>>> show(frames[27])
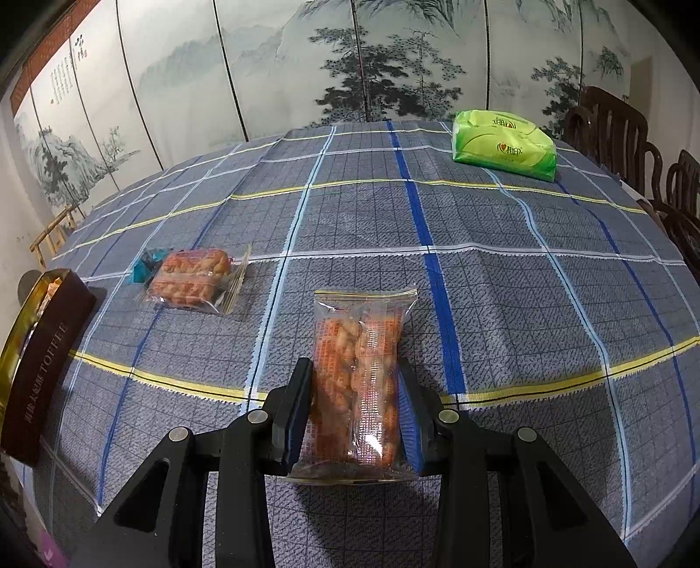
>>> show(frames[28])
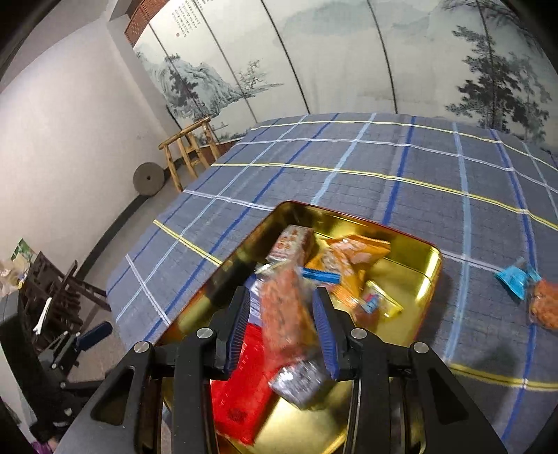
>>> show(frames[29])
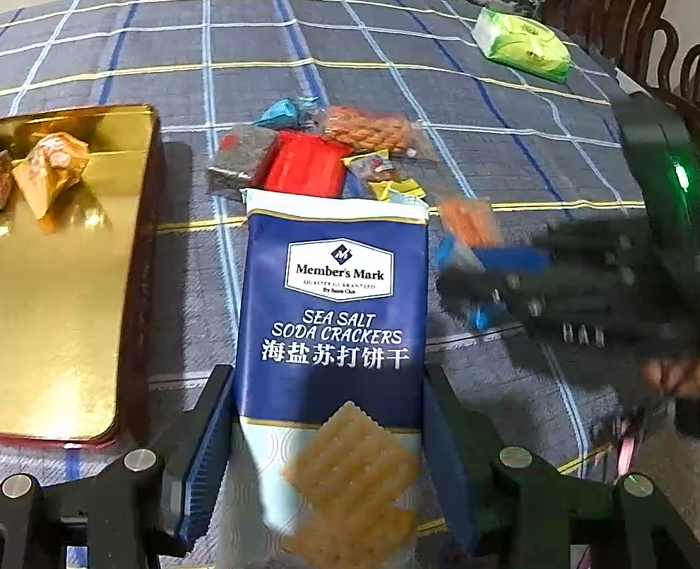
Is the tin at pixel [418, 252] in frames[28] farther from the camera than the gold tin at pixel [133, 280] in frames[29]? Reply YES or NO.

NO

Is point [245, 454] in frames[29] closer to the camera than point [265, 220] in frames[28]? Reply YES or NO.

YES

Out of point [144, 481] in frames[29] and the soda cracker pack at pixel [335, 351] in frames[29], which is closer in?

point [144, 481] in frames[29]

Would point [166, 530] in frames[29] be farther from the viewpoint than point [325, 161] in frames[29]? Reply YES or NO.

NO

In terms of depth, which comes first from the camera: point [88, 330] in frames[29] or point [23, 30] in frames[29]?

point [88, 330] in frames[29]

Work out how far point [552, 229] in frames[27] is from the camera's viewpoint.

about 19.0 centimeters

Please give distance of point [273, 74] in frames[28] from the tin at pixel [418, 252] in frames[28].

about 128.8 centimeters

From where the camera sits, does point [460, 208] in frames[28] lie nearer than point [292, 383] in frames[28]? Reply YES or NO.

NO

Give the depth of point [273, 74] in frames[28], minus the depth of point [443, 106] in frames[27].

19.8 centimeters

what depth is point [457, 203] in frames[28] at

about 20.5 centimeters

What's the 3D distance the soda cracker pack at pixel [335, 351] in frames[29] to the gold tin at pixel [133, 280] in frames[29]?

about 14.6 centimeters

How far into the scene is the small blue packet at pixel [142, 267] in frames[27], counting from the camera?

about 18.9 centimeters

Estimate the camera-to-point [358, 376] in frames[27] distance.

about 11.5 centimeters

